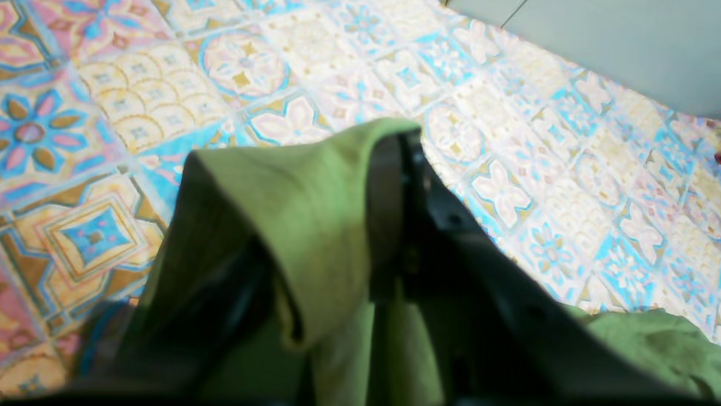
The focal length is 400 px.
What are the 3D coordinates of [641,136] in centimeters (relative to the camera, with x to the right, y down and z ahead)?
(48.6, -11.5, 66.3)

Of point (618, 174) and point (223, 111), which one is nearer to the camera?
point (223, 111)

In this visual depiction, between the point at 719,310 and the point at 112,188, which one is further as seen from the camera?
the point at 719,310

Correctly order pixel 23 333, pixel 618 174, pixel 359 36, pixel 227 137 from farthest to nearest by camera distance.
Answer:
pixel 618 174
pixel 359 36
pixel 227 137
pixel 23 333

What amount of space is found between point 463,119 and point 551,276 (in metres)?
0.211

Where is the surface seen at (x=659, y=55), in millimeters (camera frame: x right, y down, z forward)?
(512, -252, 647)

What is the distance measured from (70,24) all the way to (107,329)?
0.258m

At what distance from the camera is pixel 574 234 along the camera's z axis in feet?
1.594

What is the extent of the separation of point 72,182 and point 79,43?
13.1cm

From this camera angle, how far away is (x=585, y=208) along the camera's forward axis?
0.516 metres

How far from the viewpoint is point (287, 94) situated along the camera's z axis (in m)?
0.400

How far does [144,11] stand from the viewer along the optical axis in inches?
14.83

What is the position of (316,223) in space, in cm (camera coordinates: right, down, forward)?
(-1.0, 0.4, 9.2)

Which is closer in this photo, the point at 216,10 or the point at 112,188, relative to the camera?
the point at 112,188

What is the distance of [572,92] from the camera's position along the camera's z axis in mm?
633

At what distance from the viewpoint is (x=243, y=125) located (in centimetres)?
36.5

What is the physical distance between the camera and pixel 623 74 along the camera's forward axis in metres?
0.689

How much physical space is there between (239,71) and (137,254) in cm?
19.6

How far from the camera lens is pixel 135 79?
34.3 cm

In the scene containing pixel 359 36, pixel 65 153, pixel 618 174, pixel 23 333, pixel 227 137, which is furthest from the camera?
pixel 618 174

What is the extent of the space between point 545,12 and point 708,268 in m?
0.453

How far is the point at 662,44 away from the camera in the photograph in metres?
0.629

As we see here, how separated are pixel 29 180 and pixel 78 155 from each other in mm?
33
